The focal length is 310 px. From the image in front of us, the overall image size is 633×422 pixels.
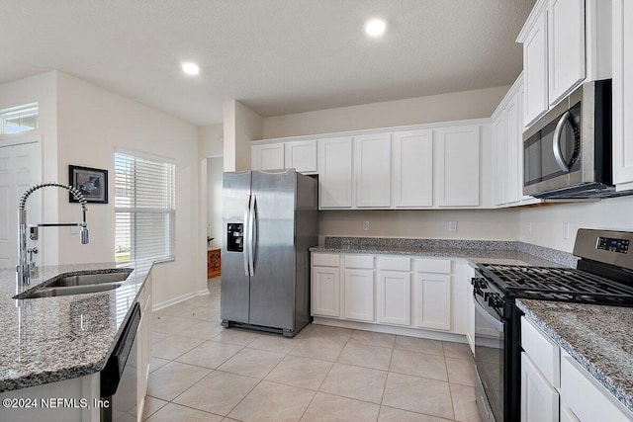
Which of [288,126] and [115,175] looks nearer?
[115,175]

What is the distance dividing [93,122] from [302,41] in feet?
8.29

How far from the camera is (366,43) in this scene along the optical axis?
2.59m

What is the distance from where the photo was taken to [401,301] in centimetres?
322

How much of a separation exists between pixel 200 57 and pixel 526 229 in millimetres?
3611

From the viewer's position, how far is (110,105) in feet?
11.8

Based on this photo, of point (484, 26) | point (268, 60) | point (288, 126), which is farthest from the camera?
point (288, 126)

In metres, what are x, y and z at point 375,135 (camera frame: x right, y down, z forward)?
(0.69, -0.88, 3.60)

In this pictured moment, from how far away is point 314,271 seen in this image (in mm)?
3580

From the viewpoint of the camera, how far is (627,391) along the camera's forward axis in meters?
0.66

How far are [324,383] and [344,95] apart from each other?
3061mm

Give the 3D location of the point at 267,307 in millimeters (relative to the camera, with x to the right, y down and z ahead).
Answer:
(-531, 1051, 3316)

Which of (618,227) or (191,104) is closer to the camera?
(618,227)

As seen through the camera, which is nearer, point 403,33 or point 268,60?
point 403,33

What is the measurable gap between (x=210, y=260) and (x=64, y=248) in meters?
3.41

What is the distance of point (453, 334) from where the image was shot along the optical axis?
10.2ft

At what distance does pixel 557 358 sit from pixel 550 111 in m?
1.16

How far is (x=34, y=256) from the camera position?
3.08m

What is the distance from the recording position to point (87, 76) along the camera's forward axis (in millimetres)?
3189

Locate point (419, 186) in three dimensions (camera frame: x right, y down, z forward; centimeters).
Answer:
(116, -28, 344)

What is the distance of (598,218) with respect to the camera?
1875mm

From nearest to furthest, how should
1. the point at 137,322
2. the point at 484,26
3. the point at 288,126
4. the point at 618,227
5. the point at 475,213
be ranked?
the point at 137,322
the point at 618,227
the point at 484,26
the point at 475,213
the point at 288,126

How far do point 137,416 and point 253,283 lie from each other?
70.5 inches
